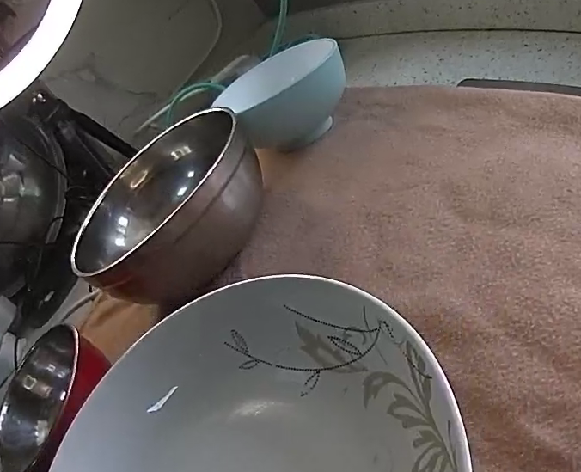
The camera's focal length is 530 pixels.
[request] Where along the depth axis is pixel (x=377, y=193), counting from the camera? Write numbers in words.
[reply] thirty-two centimetres
[request] Not the pixel distance, the real one: how far is pixel (x=377, y=193) from pixel (x=124, y=319)? Write numbers in words.
[reply] twenty-two centimetres
[request] Out of pixel (x=299, y=57) and pixel (x=126, y=130), which is closer in?
[reply] pixel (x=299, y=57)
[request] In this picture, how far from the camera is pixel (x=131, y=3)? Write numbers in words.
[reply] sixty-three centimetres
[request] Please tell me the depth of pixel (x=184, y=51) as seen from the camera. Write numbers in words.
[reply] sixty-nine centimetres
[request] Tell me how far into the scene pixel (x=124, y=319) sits, measured from the camera. Write numbers in words.
[reply] forty centimetres
[request] Say how far pixel (x=184, y=51) is from pixel (x=126, y=130). Write numbers in words.
[reply] thirteen centimetres
[request] depth from camera for pixel (x=80, y=142)
Write numbers in words.
[reply] fifty-four centimetres
